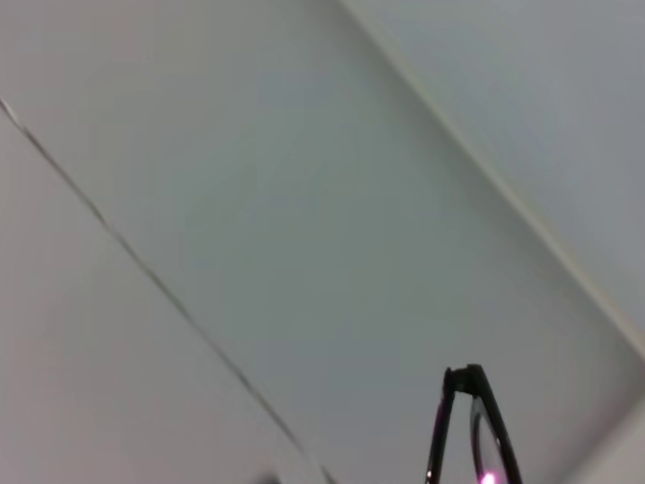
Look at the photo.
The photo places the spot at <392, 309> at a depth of 747 millimeters.
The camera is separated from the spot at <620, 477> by 724 millimeters.
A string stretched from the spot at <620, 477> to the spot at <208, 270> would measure 493 millimeters.
